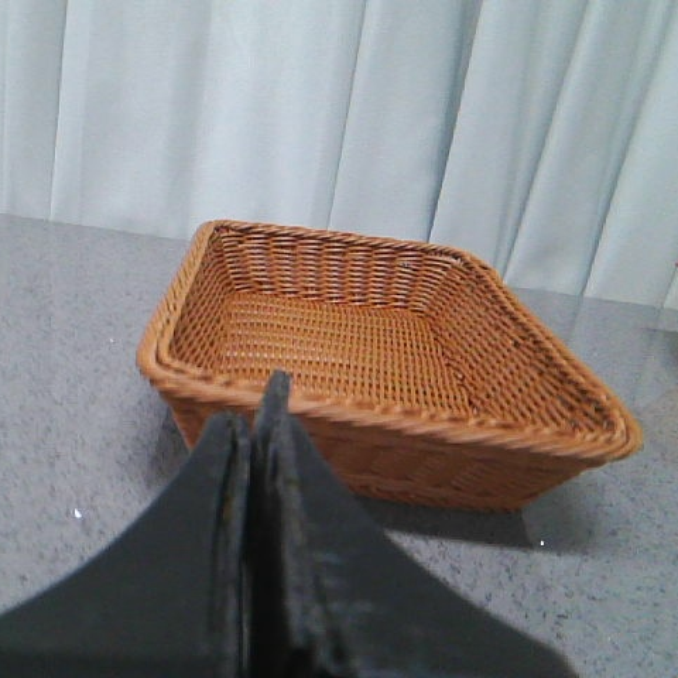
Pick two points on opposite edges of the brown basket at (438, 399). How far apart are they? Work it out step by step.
Actual size ≈ 24.1 cm
Opposite edges: (148, 328), (623, 407)
Size in pixels = √((623 - 148)² + (407 - 328)²) = 482 px
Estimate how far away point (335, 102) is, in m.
0.742
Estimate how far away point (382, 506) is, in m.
0.353
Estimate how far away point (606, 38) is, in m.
0.714
